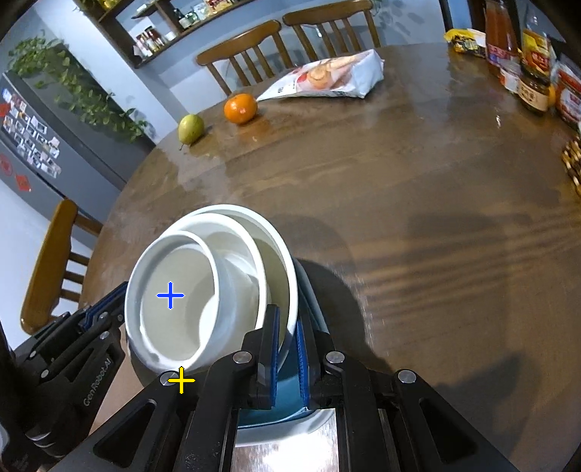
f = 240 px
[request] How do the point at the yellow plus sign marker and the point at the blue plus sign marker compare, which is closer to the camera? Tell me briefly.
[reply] That's the point at the yellow plus sign marker.
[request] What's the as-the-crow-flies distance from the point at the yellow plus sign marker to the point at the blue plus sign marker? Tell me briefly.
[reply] approx 10.0 cm
